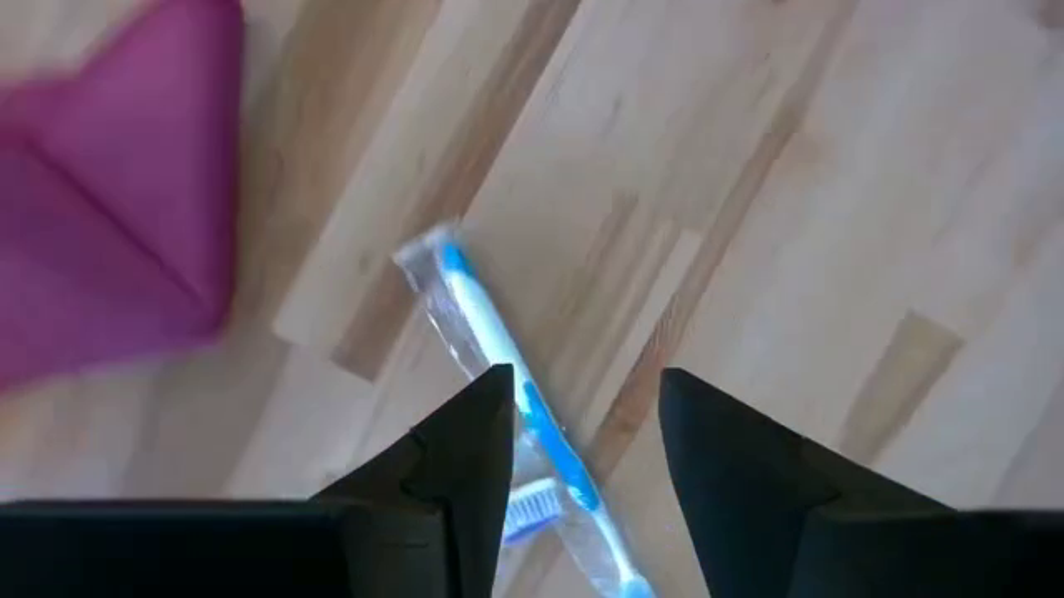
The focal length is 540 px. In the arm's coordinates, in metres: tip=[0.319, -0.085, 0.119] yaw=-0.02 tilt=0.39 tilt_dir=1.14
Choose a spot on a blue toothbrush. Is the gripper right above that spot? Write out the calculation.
Blue toothbrush: at (486, 341)
Going straight down, the gripper lands at: (515, 353)
Gap right in the picture ≈ -0.012 m
Gap up in the picture ≈ 0.005 m
Picture right, in the arm's axes = (cos(yaw), sin(yaw)) = (cos(-0.02), sin(-0.02)) = (1.000, -0.020)
Picture up, in the arm's axes = (-sin(yaw), cos(yaw)) = (0.020, 1.000)
Move = gap right × picture right + gap up × picture up = -0.012 × (1.000, -0.020) + 0.005 × (0.020, 1.000) = (-0.012, 0.005) m
Target = tip + move = (0.319, -0.085) + (-0.012, 0.005) = (0.307, -0.080) m
Distance to move = √((-0.012)² + 0.005²) = 0.013 m
Lined up (within 0.02 m)? 0.013 < 0.02, so yes
